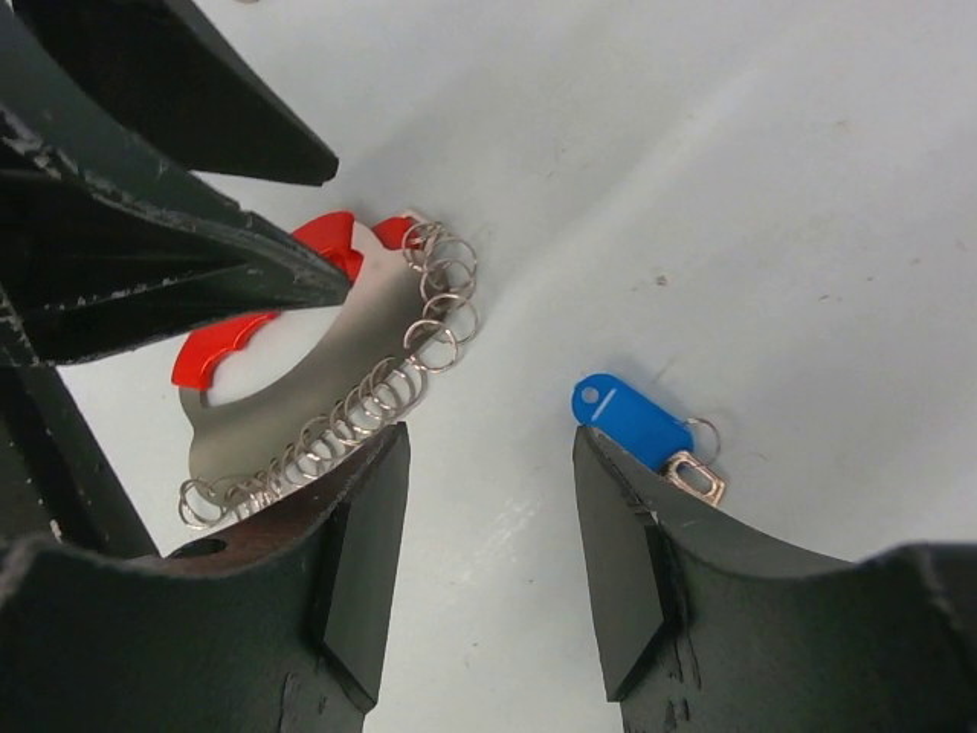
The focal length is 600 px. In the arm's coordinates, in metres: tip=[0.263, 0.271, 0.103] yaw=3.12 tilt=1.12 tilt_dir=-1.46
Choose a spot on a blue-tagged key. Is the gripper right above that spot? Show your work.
Blue-tagged key: pixel (629, 419)
Where the gripper would land: (555, 459)
Offset right in the picture: about 0.029 m
Offset up in the picture: about 0.014 m
Picture right, in the arm's axes = (cos(yaw), sin(yaw)) = (cos(3.12), sin(3.12)) = (-1.000, 0.022)
Picture up, in the arm's axes = (-sin(yaw), cos(yaw)) = (-0.022, -1.000)
Move = offset right * picture right + offset up * picture up = 0.029 * (-1.000, 0.022) + 0.014 * (-0.022, -1.000) = (-0.029, -0.013) m
Goal = tip + move = (0.263, 0.271) + (-0.029, -0.013) = (0.234, 0.258) m
Length of the move = sqrt((-0.029)^2 + (-0.013)^2) = 0.032 m
Lined up (within 0.02 m)? 0.032 >= 0.02, so no
